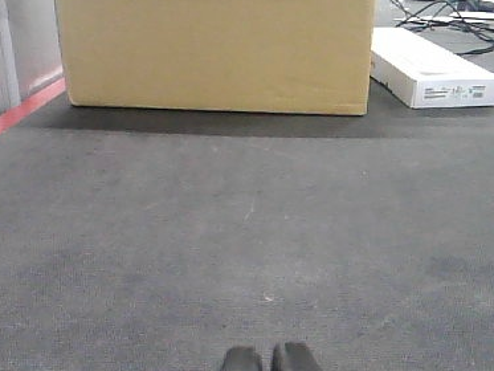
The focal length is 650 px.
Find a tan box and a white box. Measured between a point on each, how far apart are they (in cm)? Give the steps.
Tan box: pixel (245, 23), depth ≈ 93.5 cm
White box: pixel (424, 74), depth ≈ 104.8 cm
Offset in the image plane ≈ 28.4 cm
Depth offset = 104.8 - 93.5 = 11.3 cm
Straight-line distance = √(offset in the image plane² + depth offset²) = √(28.4² + 11.3²) = 30.6 cm
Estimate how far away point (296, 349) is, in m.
0.115
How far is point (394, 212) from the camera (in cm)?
63.9
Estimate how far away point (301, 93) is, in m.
0.972
